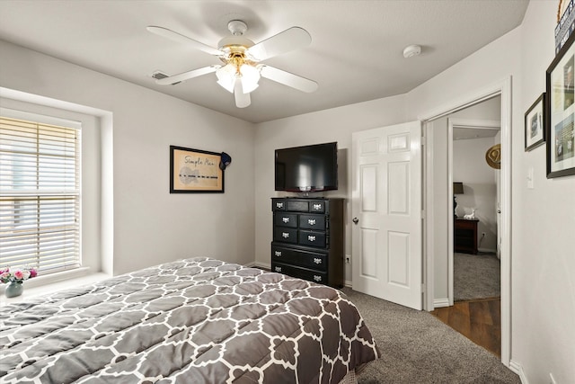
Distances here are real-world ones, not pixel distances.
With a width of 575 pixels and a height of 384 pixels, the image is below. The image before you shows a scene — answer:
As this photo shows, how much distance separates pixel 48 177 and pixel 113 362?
7.64 feet

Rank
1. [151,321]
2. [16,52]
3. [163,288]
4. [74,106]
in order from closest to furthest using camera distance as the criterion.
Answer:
[151,321]
[163,288]
[16,52]
[74,106]

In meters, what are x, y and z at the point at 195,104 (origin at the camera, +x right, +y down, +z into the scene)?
(-1.23, -1.17, 3.60)

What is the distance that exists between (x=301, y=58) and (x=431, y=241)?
2358 millimetres

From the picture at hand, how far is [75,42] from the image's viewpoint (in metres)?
2.12

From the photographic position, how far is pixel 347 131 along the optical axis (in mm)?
3711

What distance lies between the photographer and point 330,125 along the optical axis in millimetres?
3854

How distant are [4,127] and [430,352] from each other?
4009mm

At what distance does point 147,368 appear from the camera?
3.22ft

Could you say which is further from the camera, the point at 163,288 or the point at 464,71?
the point at 464,71

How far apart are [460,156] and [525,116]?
461 cm

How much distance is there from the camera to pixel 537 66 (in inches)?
60.1

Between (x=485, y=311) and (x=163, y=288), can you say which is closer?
(x=163, y=288)

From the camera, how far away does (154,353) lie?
107 centimetres

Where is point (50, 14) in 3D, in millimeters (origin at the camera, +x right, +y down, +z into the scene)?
(-1575, -1178, 1788)

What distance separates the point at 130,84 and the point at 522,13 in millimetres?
3421

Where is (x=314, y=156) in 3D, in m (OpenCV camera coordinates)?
(0.37, -0.47, 3.63)

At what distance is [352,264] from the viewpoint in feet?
11.7

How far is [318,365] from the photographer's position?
1299mm

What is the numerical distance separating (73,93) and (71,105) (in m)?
0.13

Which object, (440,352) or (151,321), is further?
(440,352)

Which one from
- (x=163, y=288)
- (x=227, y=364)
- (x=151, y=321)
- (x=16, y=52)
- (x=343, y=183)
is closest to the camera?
(x=227, y=364)

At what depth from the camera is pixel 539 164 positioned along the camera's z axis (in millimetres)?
1503
